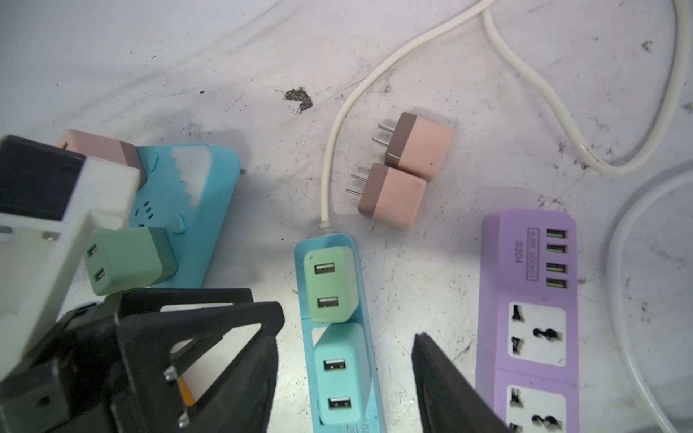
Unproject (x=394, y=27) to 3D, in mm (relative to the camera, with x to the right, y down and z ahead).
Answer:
(52, -171, 244)

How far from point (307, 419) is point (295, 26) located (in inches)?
14.05

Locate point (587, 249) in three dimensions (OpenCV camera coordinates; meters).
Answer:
(0.191, 0.030, 0.190)

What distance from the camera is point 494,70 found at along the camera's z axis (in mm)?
222

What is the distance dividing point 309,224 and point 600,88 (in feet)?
0.894

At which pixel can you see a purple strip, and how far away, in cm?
(529,300), 16.5 cm

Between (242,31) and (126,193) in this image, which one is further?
(242,31)

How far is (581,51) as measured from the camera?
21.1 cm

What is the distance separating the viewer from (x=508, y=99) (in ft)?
0.708

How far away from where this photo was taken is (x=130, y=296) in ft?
0.498

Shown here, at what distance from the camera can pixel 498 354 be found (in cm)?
16.3

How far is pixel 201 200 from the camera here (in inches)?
7.91

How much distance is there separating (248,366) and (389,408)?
0.171 metres

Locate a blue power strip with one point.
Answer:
[326,241]

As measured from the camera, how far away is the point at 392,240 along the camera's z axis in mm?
215

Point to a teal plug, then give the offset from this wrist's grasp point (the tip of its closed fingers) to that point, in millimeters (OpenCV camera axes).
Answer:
[339, 383], offset (0, 39, 39)

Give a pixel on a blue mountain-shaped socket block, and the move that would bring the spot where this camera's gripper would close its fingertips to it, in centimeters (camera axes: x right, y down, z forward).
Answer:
(183,209), offset (-13.3, -5.0, 11.2)

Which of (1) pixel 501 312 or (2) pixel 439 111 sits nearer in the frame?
(1) pixel 501 312

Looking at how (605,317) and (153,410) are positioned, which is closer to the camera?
(153,410)

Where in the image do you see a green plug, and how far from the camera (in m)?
(329,285), 0.142 m

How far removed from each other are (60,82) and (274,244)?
14.26 inches

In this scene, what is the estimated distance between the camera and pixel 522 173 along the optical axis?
0.205 m
